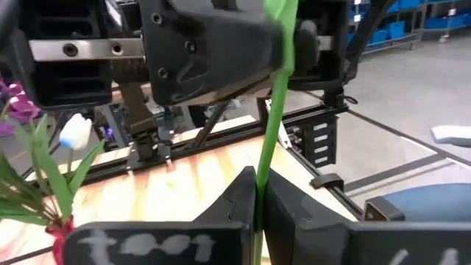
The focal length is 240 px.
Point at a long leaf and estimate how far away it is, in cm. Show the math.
Location: (79, 175)
Edges: (69, 190), (102, 140)
Apparent size = sqrt((102 - 69)**2 + (190 - 140)**2) = 60 px
True size ~ 7.9 cm
Distance = focal length * true size / apparent size = 240 * 7.9 / 60 = 31.6 cm
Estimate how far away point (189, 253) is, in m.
0.04
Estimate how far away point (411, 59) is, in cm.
417.5
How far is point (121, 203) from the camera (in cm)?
54.9
